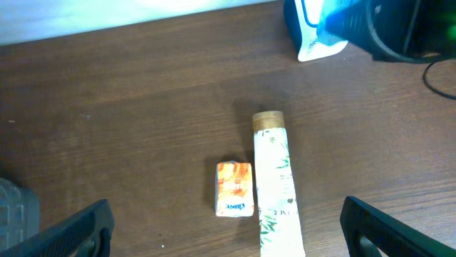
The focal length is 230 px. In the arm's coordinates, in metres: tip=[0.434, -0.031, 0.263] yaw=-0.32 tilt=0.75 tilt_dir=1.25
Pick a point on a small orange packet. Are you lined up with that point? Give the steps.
Small orange packet: at (235, 204)
Going straight down, the gripper lands at: (228, 201)
Offset right in the image ≈ 0.011 m
Offset up in the image ≈ -0.004 m
Image right, in the arm's axes = (cos(yaw), sin(yaw)) = (cos(-0.32), sin(-0.32)) = (0.949, -0.315)
Image up, in the arm's axes = (-sin(yaw), cos(yaw)) = (0.315, 0.949)
Move = offset right × image right + offset up × image up = 0.011 × (0.949, -0.315) + (-0.004) × (0.315, 0.949) = (0.009, -0.007) m
Target = tip + move = (0.434, -0.031) + (0.009, -0.007) = (0.443, -0.038) m
Distance to move = √(0.009² + (-0.007)²) = 0.011 m
Lined up (within 0.02 m)? 0.011 < 0.02, so yes
